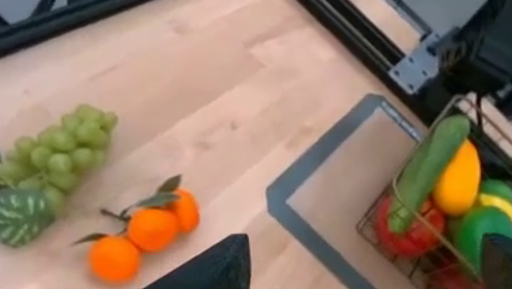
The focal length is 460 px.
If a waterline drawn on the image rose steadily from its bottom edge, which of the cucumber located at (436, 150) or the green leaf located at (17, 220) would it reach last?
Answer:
The cucumber.
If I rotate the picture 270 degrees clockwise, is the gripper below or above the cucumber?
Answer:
Below.
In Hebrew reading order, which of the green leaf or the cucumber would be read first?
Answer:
The cucumber.
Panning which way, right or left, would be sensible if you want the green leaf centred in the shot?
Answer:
Left.
